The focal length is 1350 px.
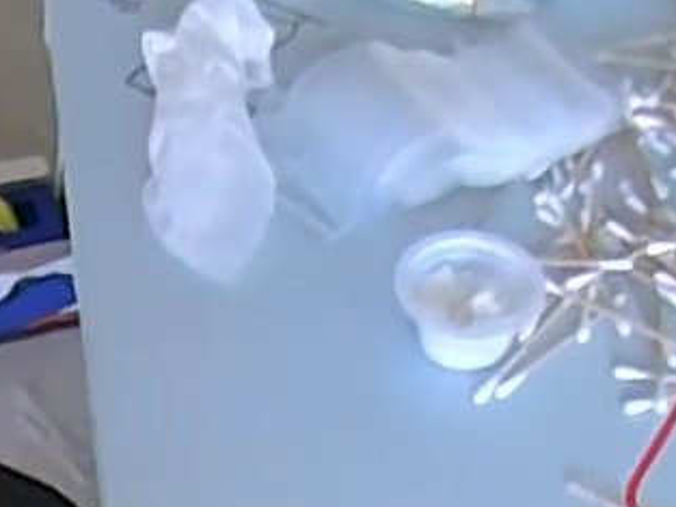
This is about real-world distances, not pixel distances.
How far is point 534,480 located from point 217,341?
13.1cm

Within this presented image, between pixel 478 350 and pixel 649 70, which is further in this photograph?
pixel 649 70

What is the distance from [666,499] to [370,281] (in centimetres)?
13.8

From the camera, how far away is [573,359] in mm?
503

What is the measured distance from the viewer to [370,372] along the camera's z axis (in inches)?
19.58

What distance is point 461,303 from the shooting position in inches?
19.65

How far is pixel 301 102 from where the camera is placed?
1.936ft

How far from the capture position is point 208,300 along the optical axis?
52.6 centimetres

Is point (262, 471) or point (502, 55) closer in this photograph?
point (262, 471)

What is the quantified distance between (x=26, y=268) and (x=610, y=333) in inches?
25.09

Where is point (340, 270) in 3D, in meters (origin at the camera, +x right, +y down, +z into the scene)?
(0.001, 0.007, 0.531)

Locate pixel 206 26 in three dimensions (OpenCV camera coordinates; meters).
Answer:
(-0.057, -0.097, 0.584)

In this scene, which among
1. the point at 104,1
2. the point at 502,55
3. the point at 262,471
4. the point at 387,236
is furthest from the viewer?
the point at 104,1

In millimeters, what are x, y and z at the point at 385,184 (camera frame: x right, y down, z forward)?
(19, -28, 544)

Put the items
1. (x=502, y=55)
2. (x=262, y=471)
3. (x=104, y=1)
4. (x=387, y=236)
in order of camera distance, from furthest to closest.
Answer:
(x=104, y=1), (x=502, y=55), (x=387, y=236), (x=262, y=471)

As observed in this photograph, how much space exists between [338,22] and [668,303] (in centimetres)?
21.6

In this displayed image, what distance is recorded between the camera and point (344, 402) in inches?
19.37

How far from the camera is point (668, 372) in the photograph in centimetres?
50.0

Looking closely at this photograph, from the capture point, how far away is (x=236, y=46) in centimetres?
58.8

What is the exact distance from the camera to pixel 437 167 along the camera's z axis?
1.781 ft

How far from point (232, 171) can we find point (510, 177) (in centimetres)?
11.5

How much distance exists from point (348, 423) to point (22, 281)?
62.1 cm
